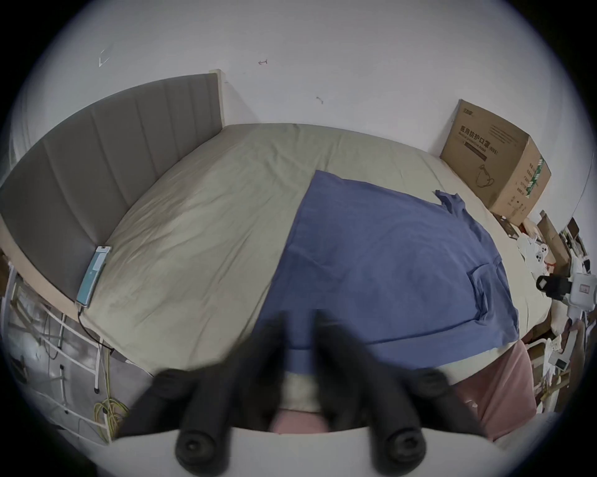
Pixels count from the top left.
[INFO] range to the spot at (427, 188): 52.8 centimeters
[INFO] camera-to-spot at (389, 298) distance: 25.5 centimeters
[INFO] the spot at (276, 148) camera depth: 60.9 centimeters
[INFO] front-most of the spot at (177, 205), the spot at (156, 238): the spot at (156, 238)
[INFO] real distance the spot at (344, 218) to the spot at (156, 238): 41.4 centimeters
